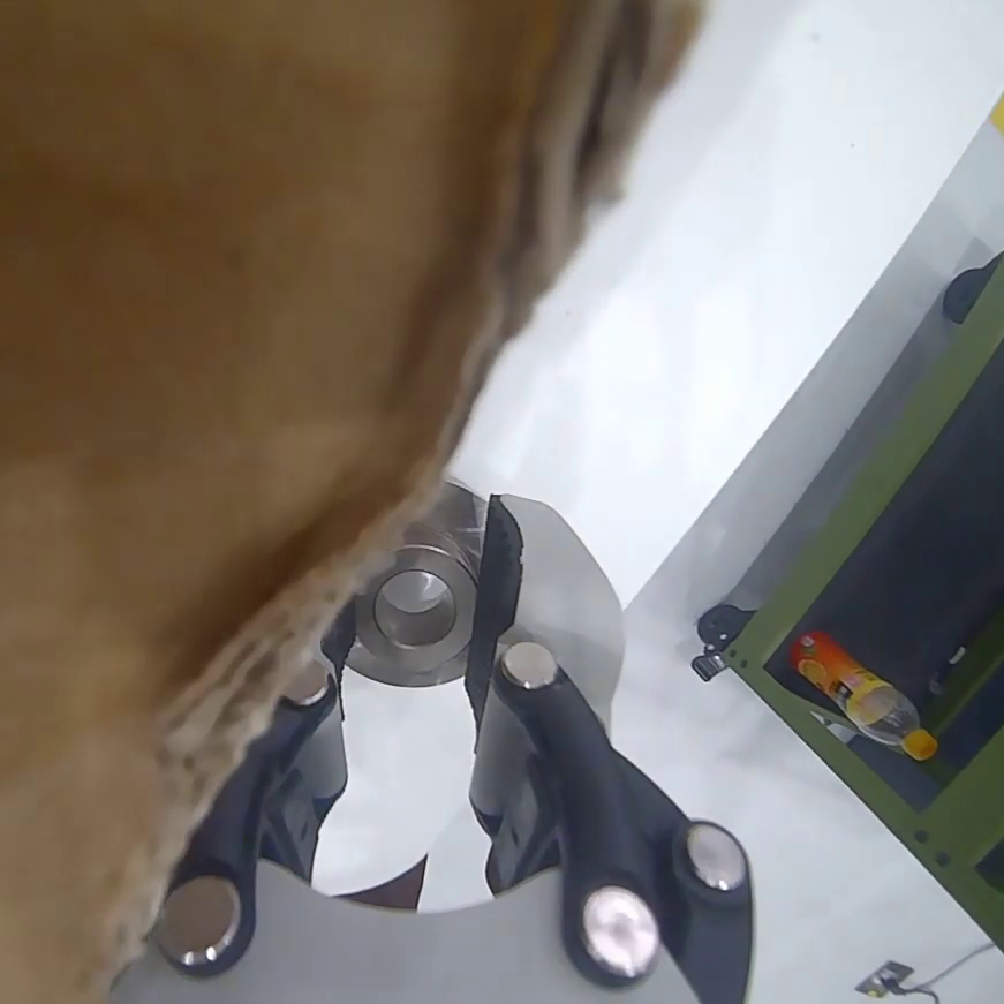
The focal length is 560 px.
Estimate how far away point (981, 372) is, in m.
0.615
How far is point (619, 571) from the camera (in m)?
0.167
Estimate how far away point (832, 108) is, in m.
0.122
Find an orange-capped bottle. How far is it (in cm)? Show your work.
Location: (881, 712)
Opposite edges: (794, 642), (933, 753)
Span in the image = sqrt((933 - 794)**2 + (753 - 642)**2) = 178 px
Actual span ~ 19.9 cm
Distance from the camera = focal length * actual span / span in the image = 560 * 19.9 / 178 = 62.6 cm
